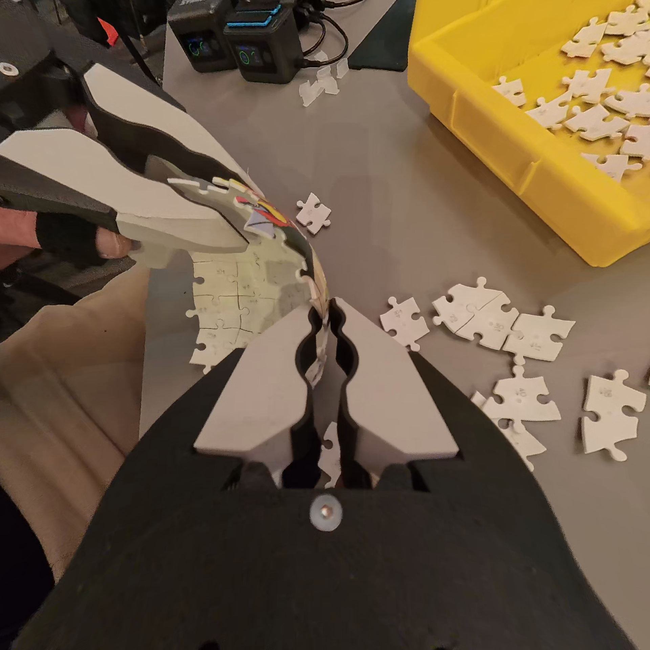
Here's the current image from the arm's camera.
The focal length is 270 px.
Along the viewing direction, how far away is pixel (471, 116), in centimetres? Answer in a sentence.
The estimated depth of pixel (471, 116) from the camera is 17.6 cm.
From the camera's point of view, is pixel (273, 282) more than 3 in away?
Yes.
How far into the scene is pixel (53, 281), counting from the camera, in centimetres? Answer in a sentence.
In this image, the depth of pixel (53, 281) is roughly 136.3 cm.
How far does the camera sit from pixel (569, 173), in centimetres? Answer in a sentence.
The z-distance from the camera to pixel (569, 173) is 13.8 cm.
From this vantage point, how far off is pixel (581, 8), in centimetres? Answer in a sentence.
Pixel (581, 8) has a depth from the camera of 21.7 cm.
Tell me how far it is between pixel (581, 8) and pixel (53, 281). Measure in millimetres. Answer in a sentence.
The direct distance between pixel (581, 8) and pixel (53, 281) works out to 1937 mm.
